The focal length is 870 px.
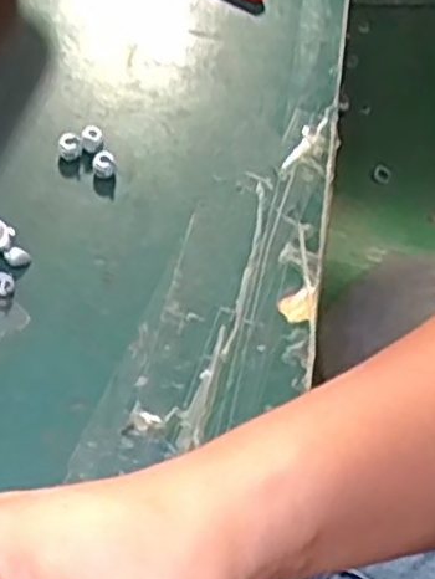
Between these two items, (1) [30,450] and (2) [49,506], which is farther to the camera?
(1) [30,450]

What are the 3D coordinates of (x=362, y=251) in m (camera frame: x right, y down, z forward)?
(0.214, -0.053, 1.320)

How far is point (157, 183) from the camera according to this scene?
38.9 centimetres

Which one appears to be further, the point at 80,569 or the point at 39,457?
the point at 39,457

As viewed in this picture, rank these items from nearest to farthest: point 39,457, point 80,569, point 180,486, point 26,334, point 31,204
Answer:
point 80,569, point 180,486, point 39,457, point 26,334, point 31,204

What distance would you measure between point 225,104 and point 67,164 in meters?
0.080

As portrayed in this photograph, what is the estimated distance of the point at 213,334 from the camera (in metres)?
0.349

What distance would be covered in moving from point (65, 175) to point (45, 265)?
0.157 feet

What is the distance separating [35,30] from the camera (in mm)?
442

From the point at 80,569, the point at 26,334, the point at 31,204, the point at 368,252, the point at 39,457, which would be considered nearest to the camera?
the point at 80,569

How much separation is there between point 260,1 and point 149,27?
0.059 meters

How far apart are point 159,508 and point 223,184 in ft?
0.683

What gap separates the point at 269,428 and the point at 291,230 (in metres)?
0.149

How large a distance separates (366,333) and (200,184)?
87.2 centimetres

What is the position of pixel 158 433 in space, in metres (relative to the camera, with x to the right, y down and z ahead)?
(-0.022, 0.054, 0.320)

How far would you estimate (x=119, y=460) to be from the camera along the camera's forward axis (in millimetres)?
313

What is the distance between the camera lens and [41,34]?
0.441 meters

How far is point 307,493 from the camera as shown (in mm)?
236

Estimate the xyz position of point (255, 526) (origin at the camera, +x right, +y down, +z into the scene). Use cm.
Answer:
(1.0, 6.3, 22.5)

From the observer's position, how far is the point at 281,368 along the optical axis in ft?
1.121

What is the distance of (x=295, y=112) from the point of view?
0.421m

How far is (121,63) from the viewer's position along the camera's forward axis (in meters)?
0.434

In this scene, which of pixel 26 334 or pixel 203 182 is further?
pixel 203 182
